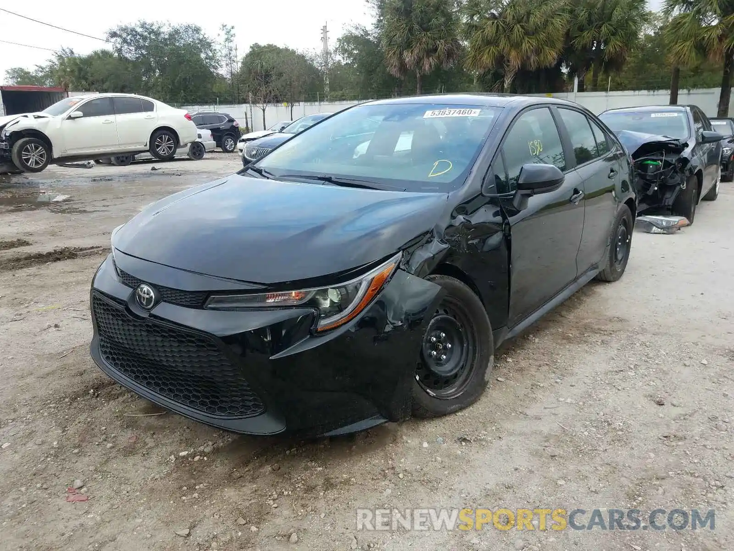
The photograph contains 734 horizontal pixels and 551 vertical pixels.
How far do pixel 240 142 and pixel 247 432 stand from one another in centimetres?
1831

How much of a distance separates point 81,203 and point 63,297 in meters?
5.81

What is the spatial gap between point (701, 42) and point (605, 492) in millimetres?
23263

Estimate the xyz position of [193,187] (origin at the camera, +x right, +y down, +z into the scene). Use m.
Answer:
(-1.06, -0.54, 3.50)

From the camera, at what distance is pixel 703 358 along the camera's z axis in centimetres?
366

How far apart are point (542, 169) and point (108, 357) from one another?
7.90ft

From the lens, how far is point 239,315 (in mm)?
2211

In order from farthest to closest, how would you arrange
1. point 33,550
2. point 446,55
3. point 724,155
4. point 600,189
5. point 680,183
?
point 446,55 → point 724,155 → point 680,183 → point 600,189 → point 33,550

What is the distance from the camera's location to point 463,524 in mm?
2207

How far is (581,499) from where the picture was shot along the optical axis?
7.65ft

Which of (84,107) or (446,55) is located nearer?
(84,107)

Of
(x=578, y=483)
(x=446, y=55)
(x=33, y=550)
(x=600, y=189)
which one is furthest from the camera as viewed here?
(x=446, y=55)

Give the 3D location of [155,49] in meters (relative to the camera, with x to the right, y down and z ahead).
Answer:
(-17.58, -18.76, 47.47)

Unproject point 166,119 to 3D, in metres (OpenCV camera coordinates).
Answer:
(-5.04, -3.91, 14.36)

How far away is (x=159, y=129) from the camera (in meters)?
14.3

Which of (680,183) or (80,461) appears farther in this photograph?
(680,183)

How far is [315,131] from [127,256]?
71.5 inches

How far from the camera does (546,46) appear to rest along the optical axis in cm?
2477

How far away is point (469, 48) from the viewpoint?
25812 millimetres

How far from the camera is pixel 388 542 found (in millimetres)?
2104

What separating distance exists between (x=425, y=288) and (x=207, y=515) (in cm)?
127

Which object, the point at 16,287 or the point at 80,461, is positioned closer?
the point at 80,461

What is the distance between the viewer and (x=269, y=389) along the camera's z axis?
2234 mm
